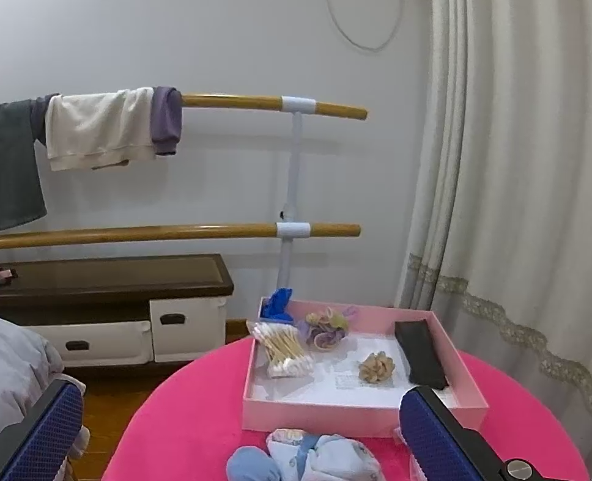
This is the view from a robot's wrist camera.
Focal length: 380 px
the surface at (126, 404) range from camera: 4 ft
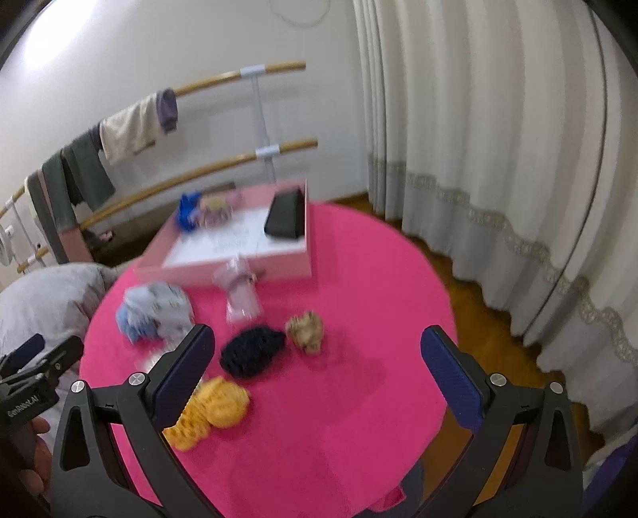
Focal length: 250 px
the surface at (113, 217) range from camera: 4 ft
